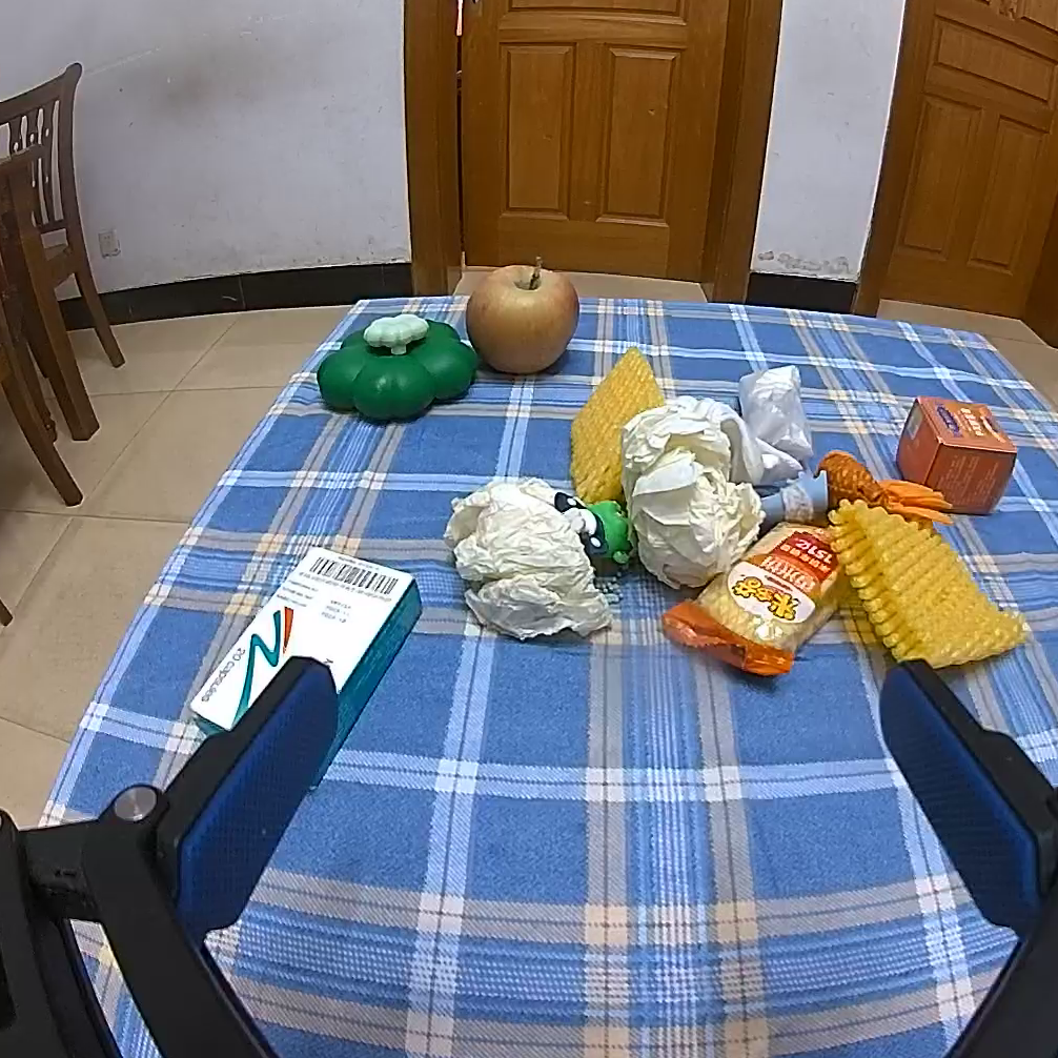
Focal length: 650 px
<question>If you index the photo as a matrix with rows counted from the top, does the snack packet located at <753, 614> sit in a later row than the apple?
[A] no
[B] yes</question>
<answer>B</answer>
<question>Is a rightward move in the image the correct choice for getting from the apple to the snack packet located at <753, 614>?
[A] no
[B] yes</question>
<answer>B</answer>
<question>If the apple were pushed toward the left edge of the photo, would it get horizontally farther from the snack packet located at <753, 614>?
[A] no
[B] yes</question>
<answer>B</answer>
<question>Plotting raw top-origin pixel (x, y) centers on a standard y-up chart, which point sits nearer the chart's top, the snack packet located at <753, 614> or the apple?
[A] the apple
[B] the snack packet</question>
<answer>B</answer>
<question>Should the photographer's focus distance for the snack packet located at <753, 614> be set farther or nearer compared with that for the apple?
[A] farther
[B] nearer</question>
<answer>B</answer>
